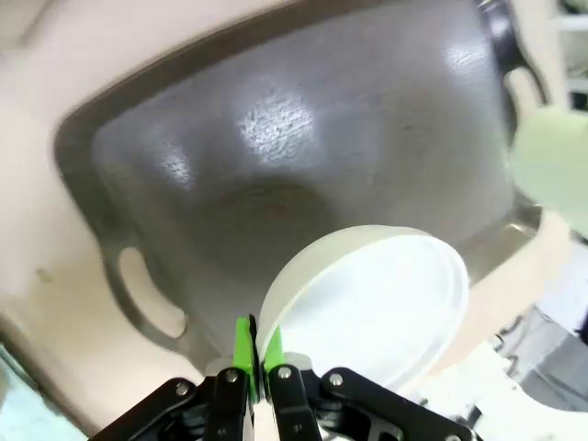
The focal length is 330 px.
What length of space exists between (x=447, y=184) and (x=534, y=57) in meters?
0.20

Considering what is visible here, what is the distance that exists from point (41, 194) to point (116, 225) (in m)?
0.07

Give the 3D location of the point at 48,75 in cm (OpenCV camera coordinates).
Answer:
(-17.2, -10.9, 17.8)

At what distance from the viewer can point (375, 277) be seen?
16.1 centimetres

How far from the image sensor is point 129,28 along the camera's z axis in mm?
182

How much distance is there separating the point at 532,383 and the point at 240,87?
3442mm

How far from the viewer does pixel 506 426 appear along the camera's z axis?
0.38 meters

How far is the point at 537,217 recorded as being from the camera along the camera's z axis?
1.006ft

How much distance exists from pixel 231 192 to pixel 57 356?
24.1 cm

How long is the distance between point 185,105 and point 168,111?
0.040ft

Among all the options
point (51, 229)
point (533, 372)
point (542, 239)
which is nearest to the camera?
point (51, 229)

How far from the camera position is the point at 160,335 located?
239 millimetres

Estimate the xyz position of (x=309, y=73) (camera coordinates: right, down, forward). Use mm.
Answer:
(16, -109, 220)

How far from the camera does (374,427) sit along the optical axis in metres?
0.08

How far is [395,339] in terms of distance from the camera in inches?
6.84

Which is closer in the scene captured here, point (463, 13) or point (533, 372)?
point (463, 13)

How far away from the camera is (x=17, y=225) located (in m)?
0.21

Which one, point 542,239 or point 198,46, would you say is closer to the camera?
point 198,46

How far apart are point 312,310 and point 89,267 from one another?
0.623 feet

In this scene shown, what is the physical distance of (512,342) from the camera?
6.563 ft

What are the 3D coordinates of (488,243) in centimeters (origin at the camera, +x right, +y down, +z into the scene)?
(21.9, 1.8, 31.8)

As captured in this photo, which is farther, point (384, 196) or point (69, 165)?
point (384, 196)

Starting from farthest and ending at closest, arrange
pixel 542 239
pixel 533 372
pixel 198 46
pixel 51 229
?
pixel 533 372 > pixel 542 239 > pixel 51 229 > pixel 198 46
